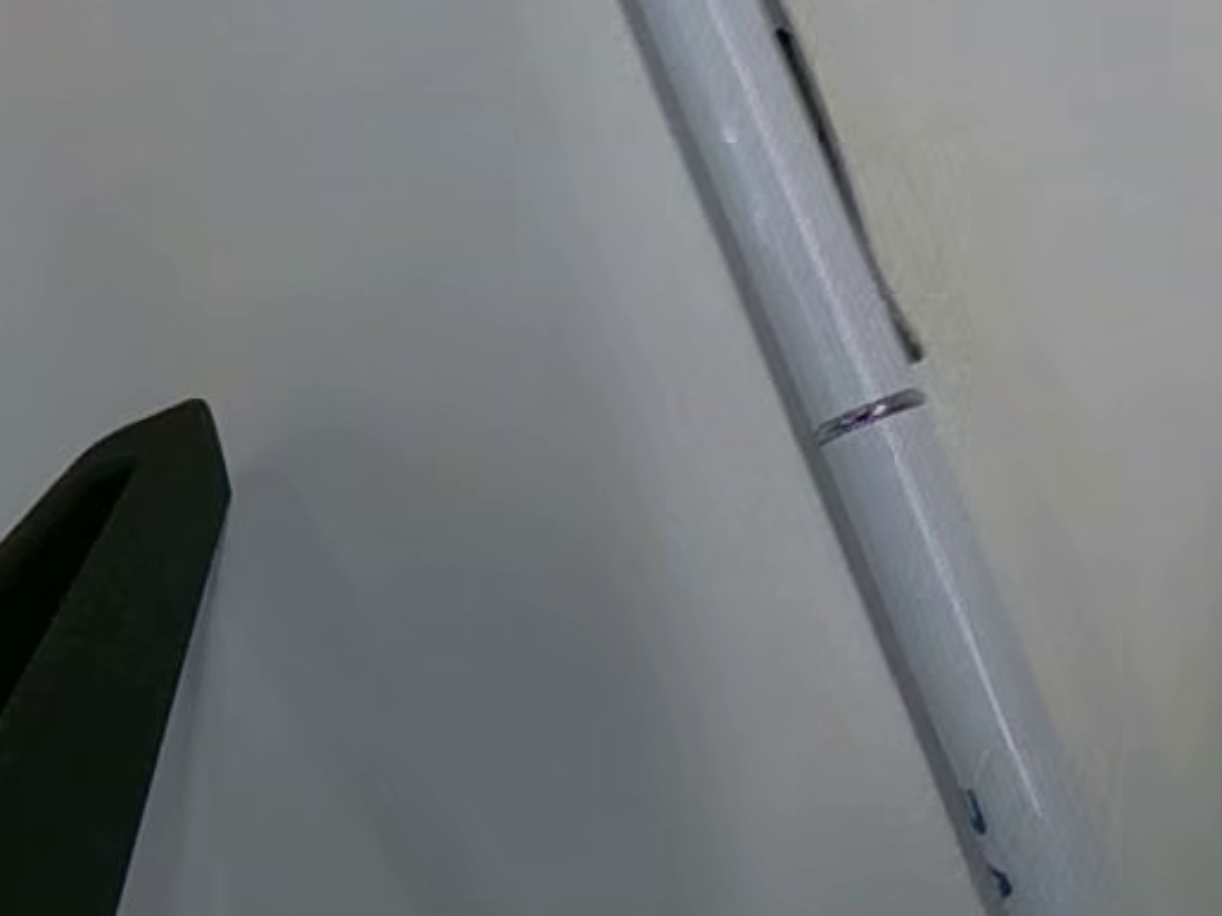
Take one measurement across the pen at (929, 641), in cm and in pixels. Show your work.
Actual size ≈ 1.2 cm
Endpoints: (886, 659), (1007, 611)
Apparent size = sqrt((1007 - 886)^2 + (659 - 611)^2) = 130 px
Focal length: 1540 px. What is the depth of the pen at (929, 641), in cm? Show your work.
Distance = focal length * actual size / apparent size = 1540 * 1.2 / 130 = 14.2 cm
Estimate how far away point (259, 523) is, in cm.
13.8
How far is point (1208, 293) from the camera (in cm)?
14.7
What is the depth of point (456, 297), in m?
0.141
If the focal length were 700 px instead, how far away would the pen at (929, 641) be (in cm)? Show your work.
Distance = focal length * actual size / apparent size = 700 * 1.2 / 130 = 6.5 cm
